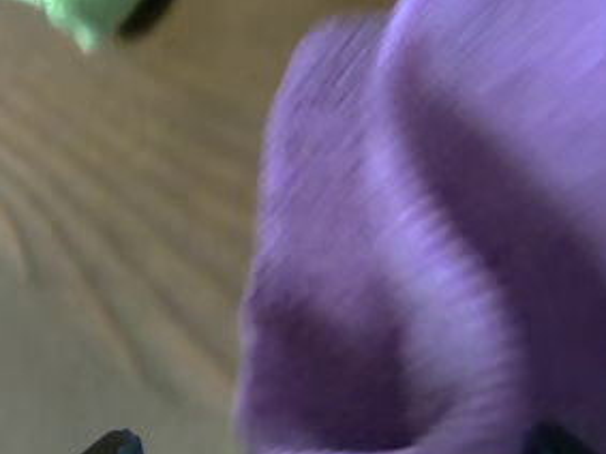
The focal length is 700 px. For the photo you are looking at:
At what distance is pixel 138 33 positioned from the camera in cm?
24.9

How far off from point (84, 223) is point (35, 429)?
6.9 centimetres

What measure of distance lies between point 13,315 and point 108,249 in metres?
0.05

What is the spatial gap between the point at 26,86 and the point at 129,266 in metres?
0.12

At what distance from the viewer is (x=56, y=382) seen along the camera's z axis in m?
0.23

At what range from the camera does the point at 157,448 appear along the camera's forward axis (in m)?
0.19

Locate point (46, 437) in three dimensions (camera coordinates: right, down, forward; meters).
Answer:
(-0.082, 0.067, 0.223)

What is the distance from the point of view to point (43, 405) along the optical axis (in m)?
0.23

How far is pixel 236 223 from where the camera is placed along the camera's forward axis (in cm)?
19.5

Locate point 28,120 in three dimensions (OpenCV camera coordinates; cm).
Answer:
(-11.0, -4.3, 28.2)

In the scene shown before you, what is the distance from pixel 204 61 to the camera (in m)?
0.22

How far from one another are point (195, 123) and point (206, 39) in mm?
29

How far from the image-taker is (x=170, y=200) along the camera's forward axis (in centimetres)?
21.5

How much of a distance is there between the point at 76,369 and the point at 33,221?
0.07m

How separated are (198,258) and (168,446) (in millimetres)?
52

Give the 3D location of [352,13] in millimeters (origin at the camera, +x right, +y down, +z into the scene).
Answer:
(14, -58, 188)

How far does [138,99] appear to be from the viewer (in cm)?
23.9

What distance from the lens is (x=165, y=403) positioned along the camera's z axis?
0.19m
